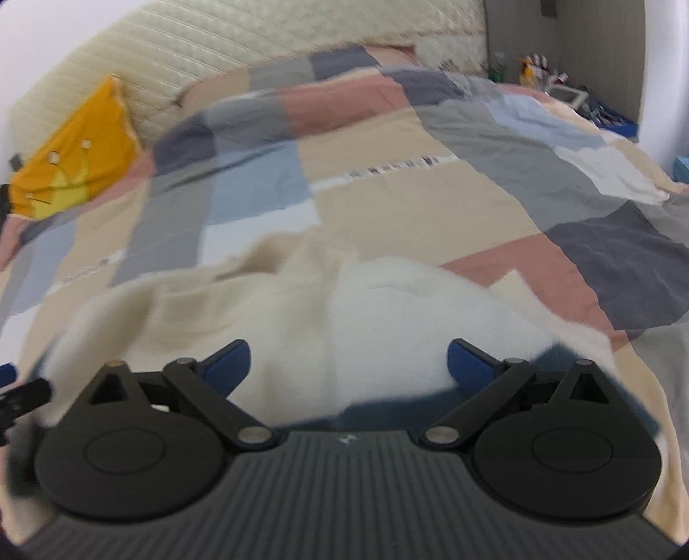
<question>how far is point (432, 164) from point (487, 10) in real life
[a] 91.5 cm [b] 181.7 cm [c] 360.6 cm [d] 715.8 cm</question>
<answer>a</answer>
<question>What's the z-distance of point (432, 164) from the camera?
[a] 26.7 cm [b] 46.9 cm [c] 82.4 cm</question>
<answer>b</answer>
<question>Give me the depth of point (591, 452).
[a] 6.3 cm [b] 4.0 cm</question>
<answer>b</answer>
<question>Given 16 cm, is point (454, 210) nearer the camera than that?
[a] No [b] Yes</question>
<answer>a</answer>
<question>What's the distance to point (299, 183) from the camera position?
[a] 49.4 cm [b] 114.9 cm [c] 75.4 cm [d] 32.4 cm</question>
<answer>a</answer>
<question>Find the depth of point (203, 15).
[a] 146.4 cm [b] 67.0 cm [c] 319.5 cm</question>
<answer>b</answer>
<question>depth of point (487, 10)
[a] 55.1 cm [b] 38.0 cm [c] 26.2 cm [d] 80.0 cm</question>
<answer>d</answer>
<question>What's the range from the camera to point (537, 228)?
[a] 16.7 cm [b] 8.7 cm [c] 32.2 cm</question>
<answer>c</answer>
